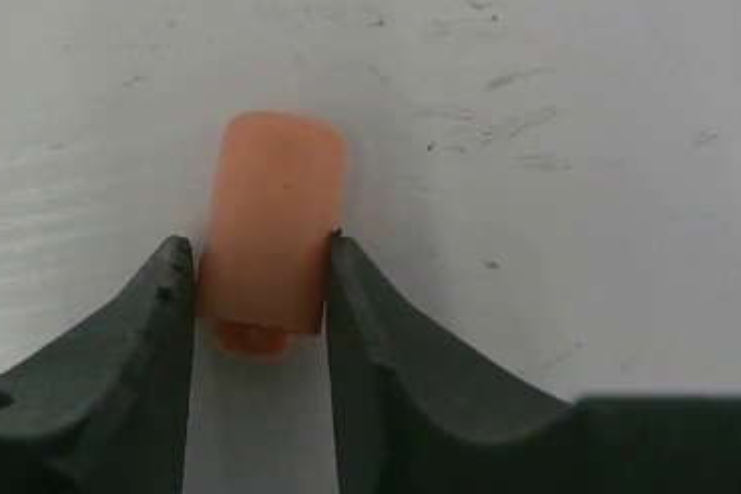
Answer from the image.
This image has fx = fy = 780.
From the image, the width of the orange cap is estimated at 2.1 centimeters.
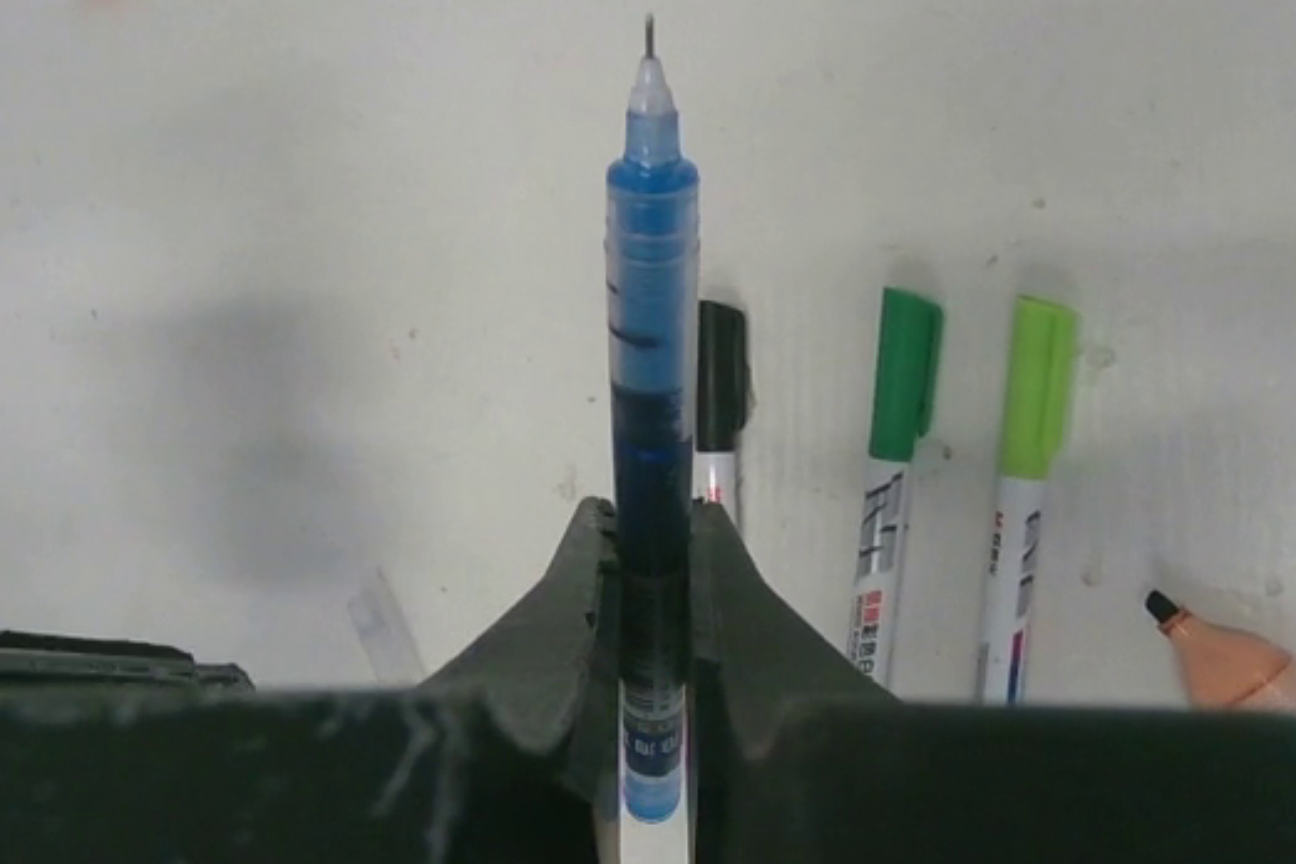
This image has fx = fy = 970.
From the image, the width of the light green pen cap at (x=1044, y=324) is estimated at 1.3 centimeters.
